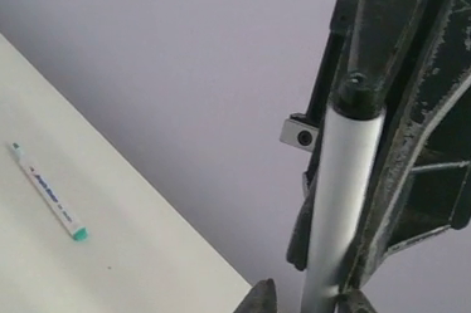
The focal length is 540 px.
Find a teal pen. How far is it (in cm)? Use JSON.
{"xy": [47, 190], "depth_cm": 48.7}
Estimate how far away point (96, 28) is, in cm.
64.7
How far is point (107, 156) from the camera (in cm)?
60.9
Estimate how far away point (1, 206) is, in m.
0.44
